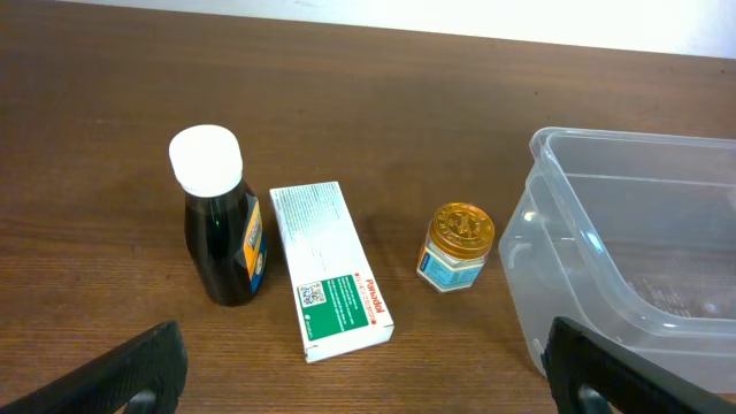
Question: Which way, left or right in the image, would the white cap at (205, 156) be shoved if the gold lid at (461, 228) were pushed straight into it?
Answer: left

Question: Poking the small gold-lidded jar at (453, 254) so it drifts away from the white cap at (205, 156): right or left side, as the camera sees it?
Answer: left

